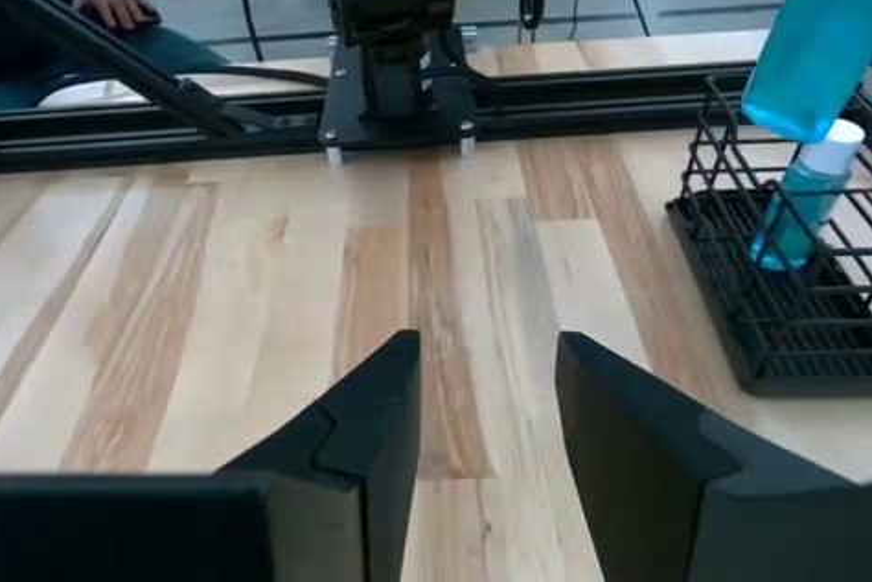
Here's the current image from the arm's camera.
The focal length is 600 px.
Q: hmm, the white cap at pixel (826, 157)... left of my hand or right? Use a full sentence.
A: For alignment with the white cap at pixel (826, 157), the direction of travel is right.
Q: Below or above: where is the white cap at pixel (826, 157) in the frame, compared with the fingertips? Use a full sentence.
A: The white cap at pixel (826, 157) appears above the fingertips in the frame.
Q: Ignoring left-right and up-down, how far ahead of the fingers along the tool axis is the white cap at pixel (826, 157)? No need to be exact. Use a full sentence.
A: Along where the gripper points, the separation between its tips and the white cap at pixel (826, 157) is 8 inches.
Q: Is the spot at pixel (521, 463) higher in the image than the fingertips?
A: No.
